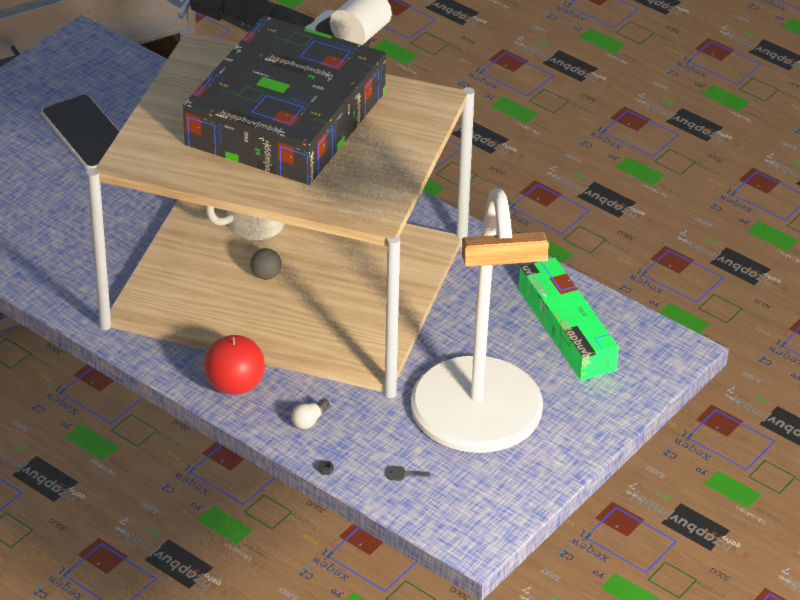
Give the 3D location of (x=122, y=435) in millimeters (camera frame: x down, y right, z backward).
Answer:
(219, -448, -4116)

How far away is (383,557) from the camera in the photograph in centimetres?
392.8

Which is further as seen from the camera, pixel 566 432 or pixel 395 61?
pixel 395 61

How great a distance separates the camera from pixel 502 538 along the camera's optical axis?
291.3 centimetres

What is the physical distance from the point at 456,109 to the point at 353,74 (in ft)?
0.463

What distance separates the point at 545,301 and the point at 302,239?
1.111 ft

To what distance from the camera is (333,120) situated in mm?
2998

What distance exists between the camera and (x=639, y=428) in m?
3.050

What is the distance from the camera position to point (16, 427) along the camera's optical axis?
4125 mm

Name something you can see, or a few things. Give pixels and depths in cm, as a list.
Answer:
- key (402, 473): 298.2 cm
- phone (82, 128): 345.0 cm

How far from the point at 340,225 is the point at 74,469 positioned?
125.5 cm

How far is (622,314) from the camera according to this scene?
3202 millimetres

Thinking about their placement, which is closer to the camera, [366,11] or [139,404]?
[366,11]

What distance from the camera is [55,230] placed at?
330.3cm

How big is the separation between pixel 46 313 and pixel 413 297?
1.506 feet

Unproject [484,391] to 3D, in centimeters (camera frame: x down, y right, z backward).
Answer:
(11.0, 10.2, -306.7)

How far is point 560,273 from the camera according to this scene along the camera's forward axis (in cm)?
319.6

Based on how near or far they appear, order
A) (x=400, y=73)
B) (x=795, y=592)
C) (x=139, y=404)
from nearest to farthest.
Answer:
(x=795, y=592)
(x=139, y=404)
(x=400, y=73)
